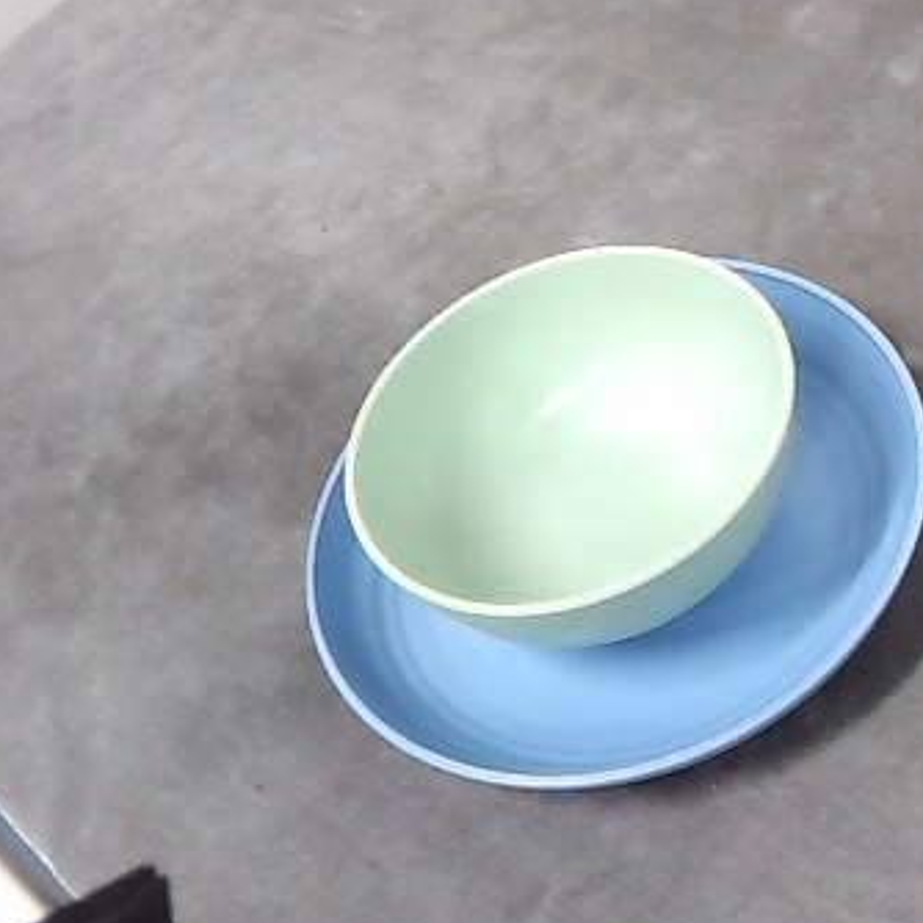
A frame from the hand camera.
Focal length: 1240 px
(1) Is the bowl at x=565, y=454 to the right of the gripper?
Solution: No.
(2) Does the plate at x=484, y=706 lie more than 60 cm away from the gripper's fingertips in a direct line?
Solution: No.
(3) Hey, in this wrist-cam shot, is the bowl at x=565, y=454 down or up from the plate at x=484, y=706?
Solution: Up.
